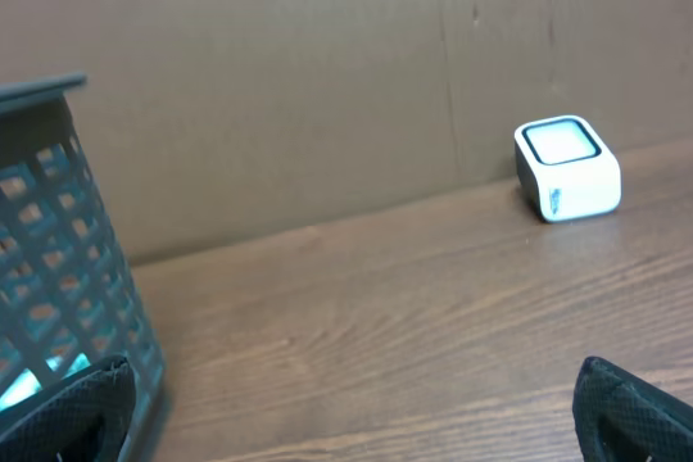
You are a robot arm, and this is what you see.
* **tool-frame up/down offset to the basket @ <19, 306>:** Down by 6.1 centimeters.
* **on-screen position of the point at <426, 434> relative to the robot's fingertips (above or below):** Below.
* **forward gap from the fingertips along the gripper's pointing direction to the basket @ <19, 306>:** 11.1 centimeters.
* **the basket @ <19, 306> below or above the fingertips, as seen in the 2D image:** Above.
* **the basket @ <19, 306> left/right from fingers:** Left by 17.7 centimeters.
